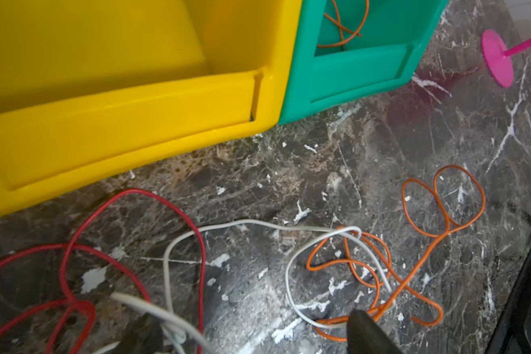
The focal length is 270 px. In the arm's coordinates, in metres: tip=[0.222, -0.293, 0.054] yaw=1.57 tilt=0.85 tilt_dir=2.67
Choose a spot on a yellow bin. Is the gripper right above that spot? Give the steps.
Yellow bin: at (82, 72)
Spot straight below the gripper: (213, 305)
Offset right in the image ≈ -0.068 m
Offset up in the image ≈ 0.097 m
Image right, in the arm's axes = (cos(yaw), sin(yaw)) = (cos(1.57), sin(1.57)) = (0.001, 1.000)
Image up, in the arm's axes = (-sin(yaw), cos(yaw)) = (-1.000, 0.001)
Move = offset right × image right + offset up × image up = -0.068 × (0.001, 1.000) + 0.097 × (-1.000, 0.001) = (-0.097, -0.068) m
Goal = tip + move = (0.222, -0.293) + (-0.097, -0.068) = (0.125, -0.361) m
Distance to move = √((-0.097)² + (-0.068)²) = 0.118 m
Lined up (within 0.02 m)? 0.118 ≥ 0.02, so no
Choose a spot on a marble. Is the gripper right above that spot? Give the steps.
Marble: at (323, 171)
Spot straight below the gripper: (213, 305)
Offset right in the image ≈ 0.073 m
Offset up in the image ≈ 0.072 m
Image right, in the arm's axes = (cos(yaw), sin(yaw)) = (cos(1.57), sin(1.57)) = (0.001, 1.000)
Image up, in the arm's axes = (-sin(yaw), cos(yaw)) = (-1.000, 0.001)
Move = offset right × image right + offset up × image up = 0.073 × (0.001, 1.000) + 0.072 × (-1.000, 0.001) = (-0.072, 0.073) m
Goal = tip + move = (0.222, -0.293) + (-0.072, 0.073) = (0.150, -0.220) m
Distance to move = √((-0.072)² + 0.073²) = 0.103 m
Lined up (within 0.02 m)? 0.103 ≥ 0.02, so no
